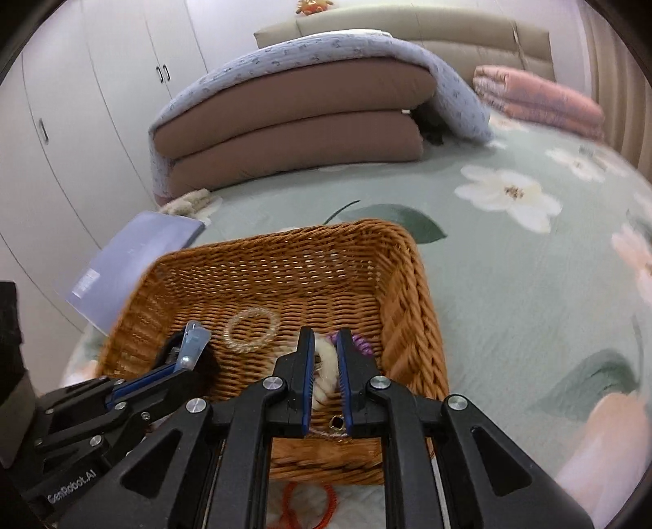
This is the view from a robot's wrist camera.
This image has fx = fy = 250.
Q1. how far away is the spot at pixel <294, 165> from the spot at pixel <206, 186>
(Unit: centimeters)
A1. Best guess: 21.3 cm.

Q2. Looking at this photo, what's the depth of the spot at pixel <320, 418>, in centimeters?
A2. Its depth is about 15.1 cm.

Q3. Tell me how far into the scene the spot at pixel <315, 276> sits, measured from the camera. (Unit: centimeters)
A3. Roughly 23.0 cm.

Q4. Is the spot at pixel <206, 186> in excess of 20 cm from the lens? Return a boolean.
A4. true

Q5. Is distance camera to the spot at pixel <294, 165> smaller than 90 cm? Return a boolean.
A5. true

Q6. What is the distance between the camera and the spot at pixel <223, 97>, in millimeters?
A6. It's about 383 mm away.

